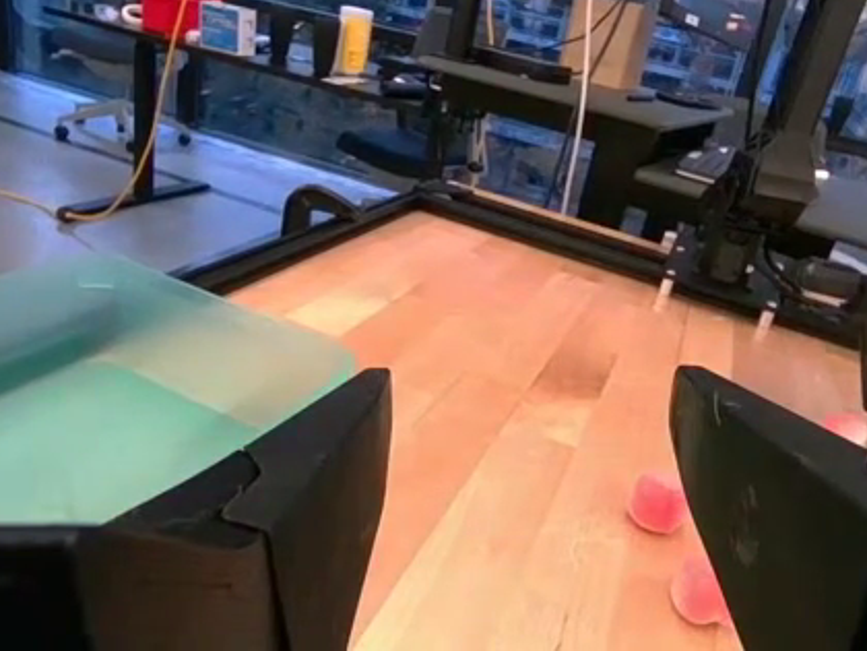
Operator: The tupperware seen at (9, 404): nearer than 74 centimeters to the end effector's fingertips?
Robot: Yep
